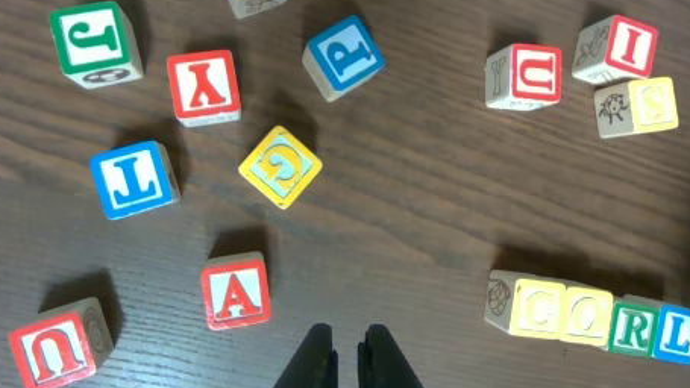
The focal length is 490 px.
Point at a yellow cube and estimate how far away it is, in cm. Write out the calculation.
Position in the image: (282, 167)
Endpoints: (258, 147), (304, 188)
Apparent size = sqrt((304 - 258)^2 + (188 - 147)^2) = 62 px
Actual size: about 3.0 cm
Distance from the camera = focal length * actual size / apparent size = 490 * 3.0 / 62 = 23.7 cm
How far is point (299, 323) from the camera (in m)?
0.268
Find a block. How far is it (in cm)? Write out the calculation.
Position in the image: (93, 34)
Endpoints: (88, 5), (104, 85)
Apparent size = sqrt((104 - 88)^2 + (85 - 5)^2) = 82 px
Actual size: about 3.7 cm
Distance from the camera = focal length * actual size / apparent size = 490 * 3.7 / 82 = 22.1 cm
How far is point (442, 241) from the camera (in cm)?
28.4
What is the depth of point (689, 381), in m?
0.315
